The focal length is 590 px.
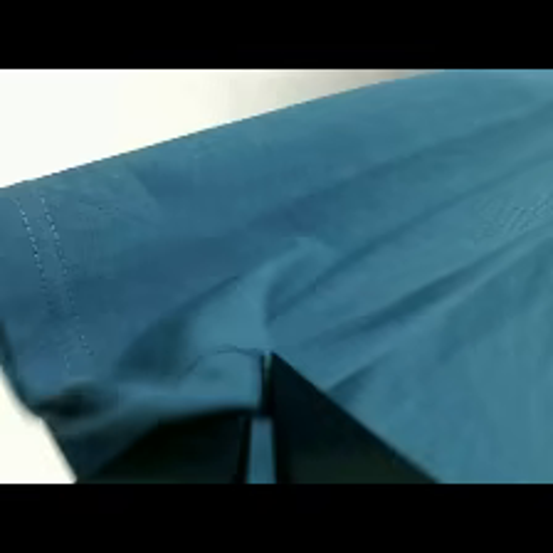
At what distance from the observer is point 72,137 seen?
0.198 meters

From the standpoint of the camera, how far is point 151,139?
208 millimetres

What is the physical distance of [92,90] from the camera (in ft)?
0.664

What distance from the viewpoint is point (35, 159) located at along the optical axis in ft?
0.633

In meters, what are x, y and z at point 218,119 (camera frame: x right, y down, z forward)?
(-0.015, -0.062, 0.220)

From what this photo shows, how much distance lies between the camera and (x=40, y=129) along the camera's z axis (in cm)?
19.3

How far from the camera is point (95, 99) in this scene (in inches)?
7.96

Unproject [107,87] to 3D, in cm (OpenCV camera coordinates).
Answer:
(-5.2, -6.9, 20.5)

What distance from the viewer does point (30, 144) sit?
192 millimetres

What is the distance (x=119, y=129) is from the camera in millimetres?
205

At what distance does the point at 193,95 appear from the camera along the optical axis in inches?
8.64
